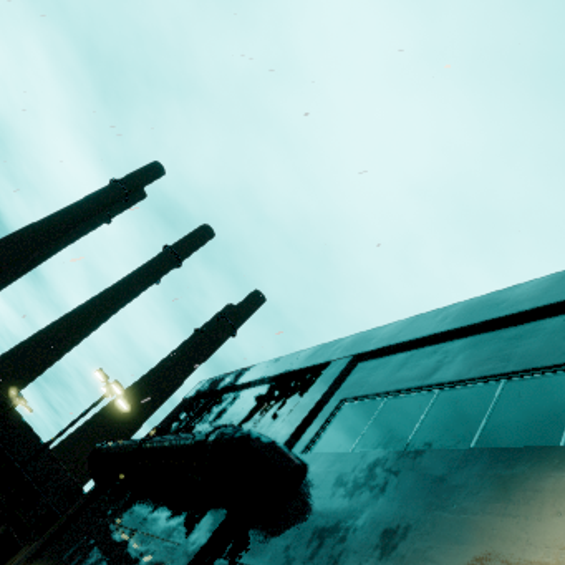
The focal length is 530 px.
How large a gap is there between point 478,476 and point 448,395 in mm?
2453

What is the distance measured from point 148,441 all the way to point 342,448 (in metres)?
7.08

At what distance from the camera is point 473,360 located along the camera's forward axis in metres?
9.51

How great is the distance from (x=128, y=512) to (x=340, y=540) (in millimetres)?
10016

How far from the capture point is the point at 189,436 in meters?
13.4

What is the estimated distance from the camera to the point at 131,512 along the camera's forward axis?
1636 cm

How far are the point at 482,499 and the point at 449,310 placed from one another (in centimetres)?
517

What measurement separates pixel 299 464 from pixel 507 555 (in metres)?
5.31

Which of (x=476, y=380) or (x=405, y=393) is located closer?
(x=476, y=380)

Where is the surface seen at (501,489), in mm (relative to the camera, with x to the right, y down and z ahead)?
(2688, 2443, 6627)

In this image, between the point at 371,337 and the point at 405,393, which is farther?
the point at 371,337

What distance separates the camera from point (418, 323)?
11993mm

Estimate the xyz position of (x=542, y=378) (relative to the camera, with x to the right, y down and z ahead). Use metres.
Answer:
(3.94, 1.41, 7.88)

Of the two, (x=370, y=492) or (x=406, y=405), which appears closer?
(x=370, y=492)

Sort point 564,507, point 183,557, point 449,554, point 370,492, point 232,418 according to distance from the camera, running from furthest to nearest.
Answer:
point 232,418 → point 183,557 → point 370,492 → point 449,554 → point 564,507

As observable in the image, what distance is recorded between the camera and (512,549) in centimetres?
586

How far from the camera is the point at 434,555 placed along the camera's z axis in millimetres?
6632

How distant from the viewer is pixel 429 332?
11.2 m

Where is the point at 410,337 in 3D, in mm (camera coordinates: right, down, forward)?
(2867, 1128, 11714)

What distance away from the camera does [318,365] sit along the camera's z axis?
48.5ft

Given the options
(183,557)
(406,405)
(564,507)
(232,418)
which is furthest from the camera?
(232,418)

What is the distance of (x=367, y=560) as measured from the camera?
747cm

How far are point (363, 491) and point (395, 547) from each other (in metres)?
1.55
